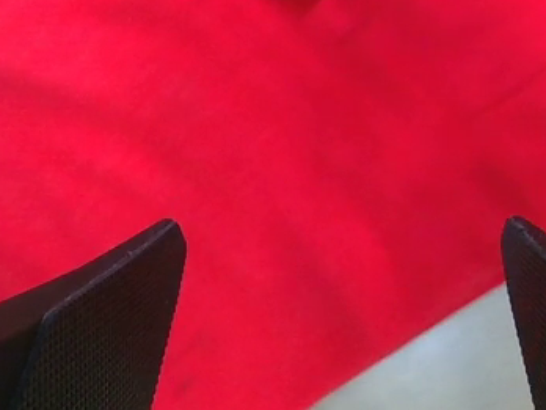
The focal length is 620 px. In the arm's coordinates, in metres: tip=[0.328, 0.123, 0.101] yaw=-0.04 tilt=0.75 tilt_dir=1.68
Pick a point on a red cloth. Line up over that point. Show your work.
Red cloth: at (330, 19)
Where the gripper would land: (375, 181)
Gap right in the image ≈ -0.015 m
Gap up in the image ≈ 0.056 m
Image right, in the arm's axes = (cos(yaw), sin(yaw)) = (cos(-0.04), sin(-0.04)) = (0.999, -0.040)
Image up, in the arm's axes = (-sin(yaw), cos(yaw)) = (0.040, 0.999)
Move = gap right × image right + gap up × image up = -0.015 × (0.999, -0.040) + 0.056 × (0.040, 0.999) = (-0.013, 0.057) m
Goal = tip + move = (0.328, 0.123) + (-0.013, 0.057) = (0.315, 0.180) m
Distance to move = √((-0.013)² + 0.057²) = 0.058 m
Lined up before the move (within 0.02 m)? 0.058 ≥ 0.02, so no
